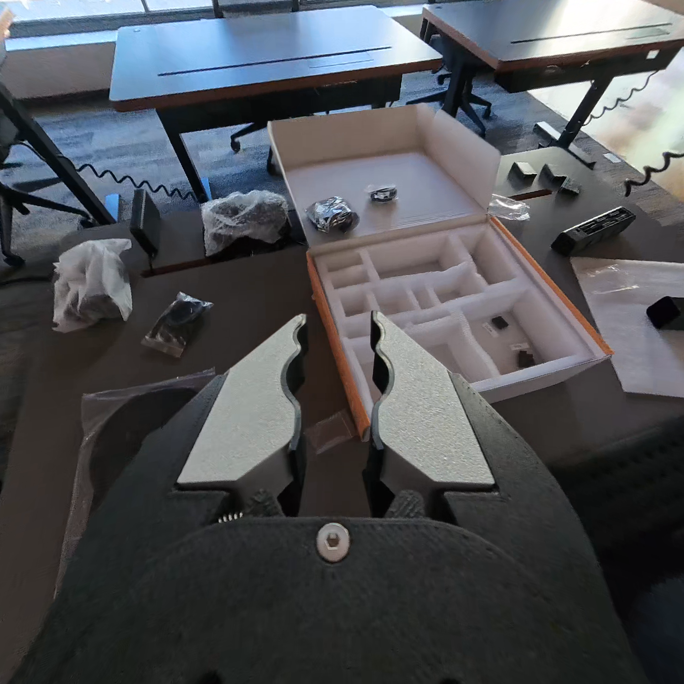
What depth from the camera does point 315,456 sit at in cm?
37.7

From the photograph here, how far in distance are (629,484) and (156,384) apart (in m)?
0.638

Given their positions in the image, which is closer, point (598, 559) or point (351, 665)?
point (351, 665)

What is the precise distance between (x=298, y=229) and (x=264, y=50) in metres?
1.101

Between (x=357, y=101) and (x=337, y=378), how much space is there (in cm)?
131.2

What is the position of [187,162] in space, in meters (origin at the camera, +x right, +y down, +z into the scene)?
(-0.764, -0.889, 1.419)

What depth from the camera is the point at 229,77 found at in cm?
102.4

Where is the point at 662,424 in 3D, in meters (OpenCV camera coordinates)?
(0.449, 0.116, 0.402)

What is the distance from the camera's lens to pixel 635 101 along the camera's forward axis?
2415 millimetres

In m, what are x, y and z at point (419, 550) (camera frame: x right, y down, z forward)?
(0.013, 0.036, 0.049)

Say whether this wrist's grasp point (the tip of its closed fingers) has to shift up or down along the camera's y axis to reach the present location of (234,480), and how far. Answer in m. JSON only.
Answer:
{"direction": "down", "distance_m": 0.045}

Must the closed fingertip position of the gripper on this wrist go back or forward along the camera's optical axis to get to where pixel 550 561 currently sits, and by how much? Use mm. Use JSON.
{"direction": "back", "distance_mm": 102}

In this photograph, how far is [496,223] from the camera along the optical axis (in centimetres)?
49.1

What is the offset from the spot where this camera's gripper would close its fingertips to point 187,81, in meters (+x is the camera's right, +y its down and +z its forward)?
(-0.541, -0.899, 0.854)

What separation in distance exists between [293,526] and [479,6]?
2.419 meters

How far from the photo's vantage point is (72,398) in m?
0.413

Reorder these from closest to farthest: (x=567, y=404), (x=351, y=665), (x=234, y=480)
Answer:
(x=351, y=665), (x=234, y=480), (x=567, y=404)

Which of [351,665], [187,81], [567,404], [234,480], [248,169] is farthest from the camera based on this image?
[248,169]

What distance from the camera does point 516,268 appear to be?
0.452 meters

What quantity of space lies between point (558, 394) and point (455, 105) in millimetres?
1794

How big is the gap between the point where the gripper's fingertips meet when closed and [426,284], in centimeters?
32.2

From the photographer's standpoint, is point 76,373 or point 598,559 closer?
point 598,559

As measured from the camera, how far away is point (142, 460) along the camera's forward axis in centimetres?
6.8

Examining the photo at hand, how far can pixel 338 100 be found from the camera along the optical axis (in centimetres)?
118.4

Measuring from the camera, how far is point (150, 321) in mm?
481

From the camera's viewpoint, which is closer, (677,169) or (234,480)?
(234,480)

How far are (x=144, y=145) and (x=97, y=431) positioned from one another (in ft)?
8.030
